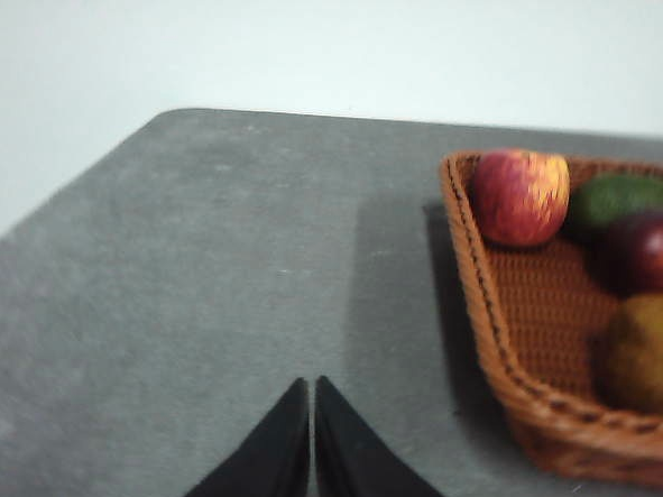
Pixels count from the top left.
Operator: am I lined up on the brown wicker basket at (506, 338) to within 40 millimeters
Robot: no
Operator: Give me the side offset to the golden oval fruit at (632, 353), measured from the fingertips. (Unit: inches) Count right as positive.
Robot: 6.0
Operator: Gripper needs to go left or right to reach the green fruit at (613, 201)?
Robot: right
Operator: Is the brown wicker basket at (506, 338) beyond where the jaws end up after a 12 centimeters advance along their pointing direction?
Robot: no
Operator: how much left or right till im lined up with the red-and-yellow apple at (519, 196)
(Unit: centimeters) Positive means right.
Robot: 14.5
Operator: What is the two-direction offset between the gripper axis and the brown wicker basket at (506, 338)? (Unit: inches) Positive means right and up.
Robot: (3.3, -1.4)
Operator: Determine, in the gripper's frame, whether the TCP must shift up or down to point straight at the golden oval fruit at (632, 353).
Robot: down
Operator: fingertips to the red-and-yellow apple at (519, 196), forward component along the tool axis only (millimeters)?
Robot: 249
